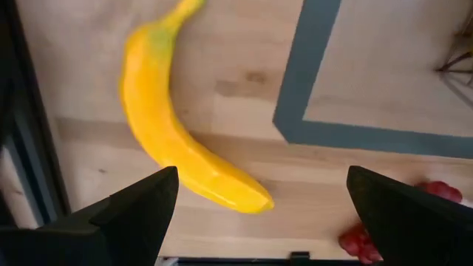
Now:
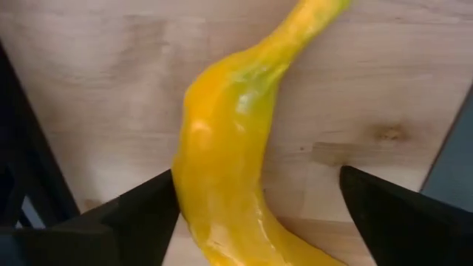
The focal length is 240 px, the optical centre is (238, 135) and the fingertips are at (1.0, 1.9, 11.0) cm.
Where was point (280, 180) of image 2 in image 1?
[197, 104]
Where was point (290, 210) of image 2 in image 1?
[204, 126]
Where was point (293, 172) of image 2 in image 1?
[205, 99]
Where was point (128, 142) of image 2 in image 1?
[99, 68]
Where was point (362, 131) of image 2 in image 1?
[241, 75]
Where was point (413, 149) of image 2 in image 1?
[268, 88]
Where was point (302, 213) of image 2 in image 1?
[212, 128]
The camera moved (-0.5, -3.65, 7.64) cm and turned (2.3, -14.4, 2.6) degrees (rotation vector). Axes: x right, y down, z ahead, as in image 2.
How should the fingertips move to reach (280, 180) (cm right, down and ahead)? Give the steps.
Same point in image 1: (197, 104)
Lens distortion: small
Corrected for the turn = (197, 104) rotated by (-2.3, 14.4, -2.6) degrees = (257, 115)
Shift in y = 115 - 180 = -65 px
Pixels from centre = 115 - 135 = -20 px
Depth = (focal length * move down - pixels from centre * move ahead) / shift = (240 * (-3.65) - (-20) * 7.64) / (-65) = (-876 - (-152.8)) / (-65) = -723.2 / (-65) = 11.1 cm
Right of the camera = (x - centre x) * depth / focal length = (280 - 238) * 11.1 / 240 = 1.9 cm
Down from the camera = (y - centre y) * depth / focal length = (180 - 135) * 11.1 / 240 = 2.1 cm
Offset = (right, down, depth) - fingertips = (1.9, 2.1, 11.1) - (1.0, 1.9, 11.0) = (0.9, 0.2, 0.1) cm
Would closing now pinch that exact spot? yes
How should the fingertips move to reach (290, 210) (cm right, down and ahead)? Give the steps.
Same point in image 1: (204, 126)
Lens distortion: small
Corrected for the turn = (204, 126) rotated by (-2.3, 14.4, -2.6) degrees = (264, 136)
Shift in y = 136 - 210 = -74 px
Pixels from centre = 136 - 135 = 1 px
Depth = (focal length * move down - pixels from centre * move ahead) / shift = (240 * (-3.65) - 1 * 7.64) / (-74) = (-876 - 7.64) / (-74) = -883.64 / (-74) = 11.9 cm
Right of the camera = (x - centre x) * depth / focal length = (290 - 238) * 11.9 / 240 = 2.6 cm
Down from the camera = (y - centre y) * depth / focal length = (210 - 135) * 11.9 / 240 = 3.7 cm
Offset = (right, down, depth) - fingertips = (2.6, 3.7, 11.9) - (1.0, 1.9, 11.0) = (1.6, 1.8, 0.9) cm
Would closing now pinch that exact spot? no
